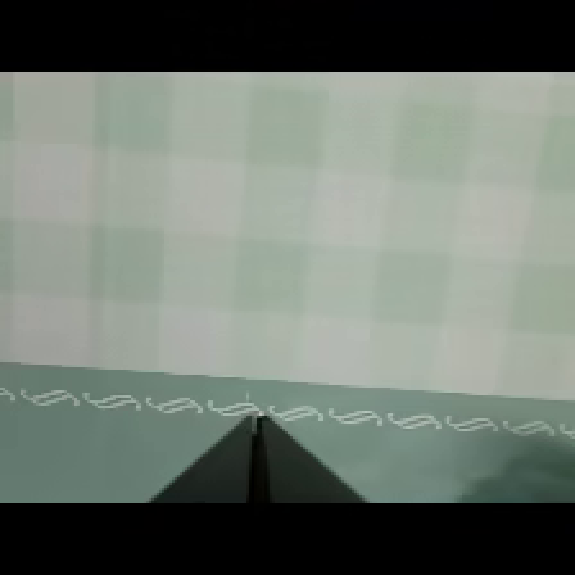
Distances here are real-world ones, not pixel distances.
dist point (16, 127) to point (106, 119): 2.0 inches
sensor-to-point (16, 119) distance: 12.9 inches
line length point (550, 337) to point (429, 168): 5.4 inches
farthest of point (16, 127) and point (550, 337): point (550, 337)
lens-to-point (106, 119) distance: 13.1 inches
point (429, 168) camera depth: 13.8 inches
viewer distance to point (240, 234): 13.8 inches
